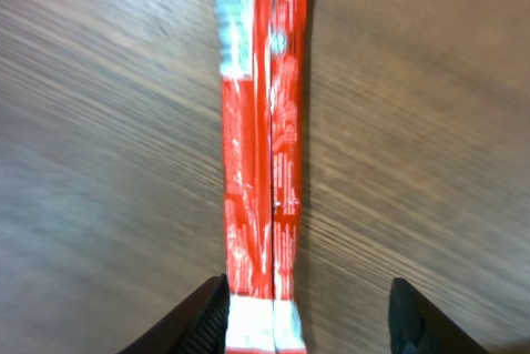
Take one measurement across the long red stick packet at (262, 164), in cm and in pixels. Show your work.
Real size ≈ 2.9 cm
Edges: (224, 164), (301, 164)
Size in the image = 301 − 224 = 77 px
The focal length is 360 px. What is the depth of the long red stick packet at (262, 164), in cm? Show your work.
Distance = focal length × real size ÷ size in the image = 360 × 2.9 ÷ 77 = 13.6 cm
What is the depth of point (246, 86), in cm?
13.3
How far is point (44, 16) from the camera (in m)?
0.145
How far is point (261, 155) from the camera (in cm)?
13.5
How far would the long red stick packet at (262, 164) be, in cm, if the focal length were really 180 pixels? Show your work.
Distance = focal length × real size ÷ size in the image = 180 × 2.9 ÷ 77 = 6.8 cm
